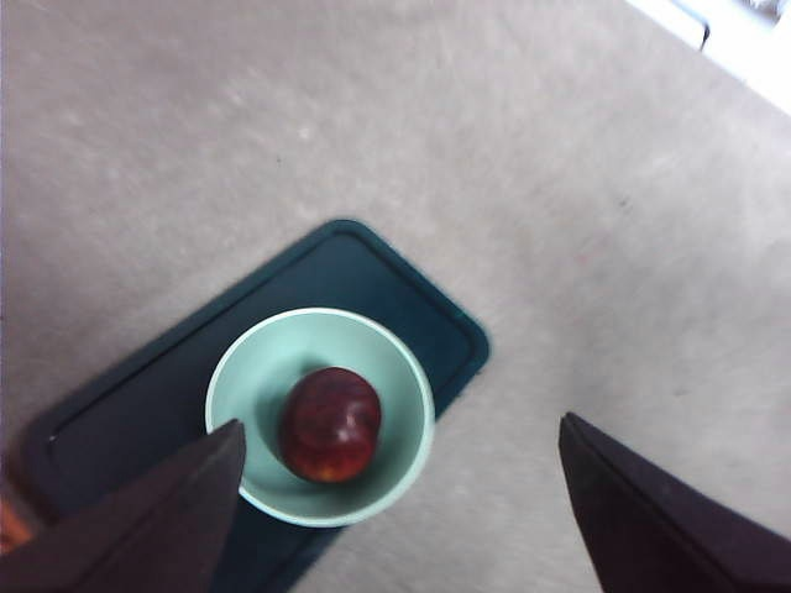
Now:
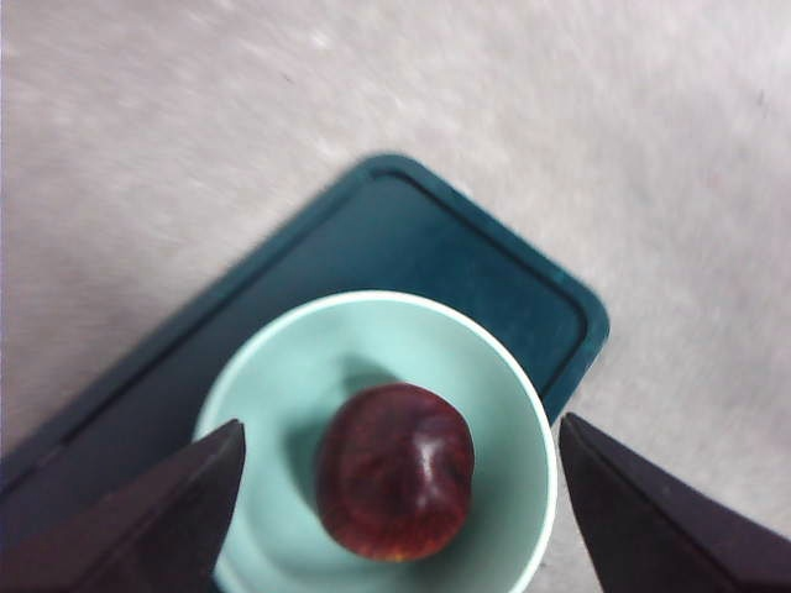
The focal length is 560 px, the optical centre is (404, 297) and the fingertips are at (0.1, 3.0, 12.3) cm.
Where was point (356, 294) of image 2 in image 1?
[314, 309]
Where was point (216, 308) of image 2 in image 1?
[217, 315]
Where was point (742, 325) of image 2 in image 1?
[586, 360]
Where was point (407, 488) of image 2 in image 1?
[335, 427]
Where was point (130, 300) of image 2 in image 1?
[156, 305]
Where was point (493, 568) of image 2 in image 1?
[385, 485]
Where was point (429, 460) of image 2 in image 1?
[350, 411]
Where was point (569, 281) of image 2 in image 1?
[466, 319]
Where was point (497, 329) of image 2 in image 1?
[411, 345]
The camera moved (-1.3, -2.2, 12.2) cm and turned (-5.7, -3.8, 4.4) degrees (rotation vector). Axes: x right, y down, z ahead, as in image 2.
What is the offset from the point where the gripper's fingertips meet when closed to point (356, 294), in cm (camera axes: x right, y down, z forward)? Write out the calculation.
Same point in image 1: (314, 309)
Lens distortion: small
With the camera's turn undone = (314, 309) rotated by (5.7, 3.8, -4.4) degrees = (351, 259)
Parallax in y = 259 - 294 = -35 px
Pixels from centre = 259 - 297 = -38 px
Depth = (focal length · move down - pixels from centre · move ahead) / parallax = (560 · (-2.2) - (-38) · 12.2) / (-35) = (-1232 - (-463.6)) / (-35) = -768.4 / (-35) = 22.0 cm
Right of the camera = (x - centre x) · depth / focal length = (356 - 404) · 22.0 / 560 = -1.9 cm
Down from the camera = (y - centre y) · depth / focal length = (294 - 297) · 22.0 / 560 = -0.1 cm
From the fingertips = (right, down, depth) - fingertips = (-1.9, -0.1, 22.0) - (0.1, 3.0, 12.3) = (-2.0, -3.1, 9.7) cm
Between the fingers? no
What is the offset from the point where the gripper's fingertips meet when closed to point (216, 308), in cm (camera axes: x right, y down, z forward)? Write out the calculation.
Same point in image 1: (217, 315)
Lens distortion: small
With the camera's turn undone = (217, 315) rotated by (5.7, 3.8, -4.4) degrees = (257, 272)
Parallax in x = 257 - 216 = 41 px
Pixels from centre = 257 - 404 = -147 px
Depth = (focal length · move right - pixels from centre · move ahead) / parallax = (560 · (-1.3) - (-147) · 12.2) / 41 = (-728 - (-1793.4)) / 41 = 1065.4 / 41 = 26.0 cm
Right of the camera = (x - centre x) · depth / focal length = (216 - 404) · 26.0 / 560 = -8.7 cm
Down from the camera = (y - centre y) · depth / focal length = (308 - 297) · 26.0 / 560 = 0.5 cm
From the fingertips = (right, down, depth) - fingertips = (-8.7, 0.5, 26.0) - (0.1, 3.0, 12.3) = (-8.8, -2.5, 13.7) cm
Between the fingers? no
